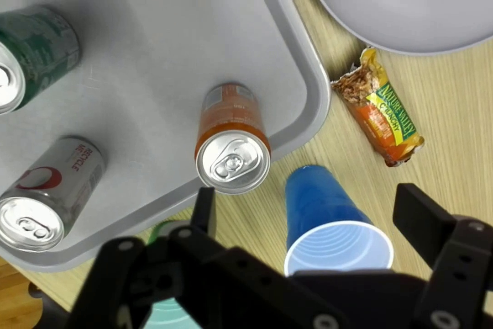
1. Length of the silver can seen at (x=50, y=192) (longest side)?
11.3 centimetres
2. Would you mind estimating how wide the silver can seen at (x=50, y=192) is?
5.7 centimetres
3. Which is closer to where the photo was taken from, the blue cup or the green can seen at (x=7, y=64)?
the green can
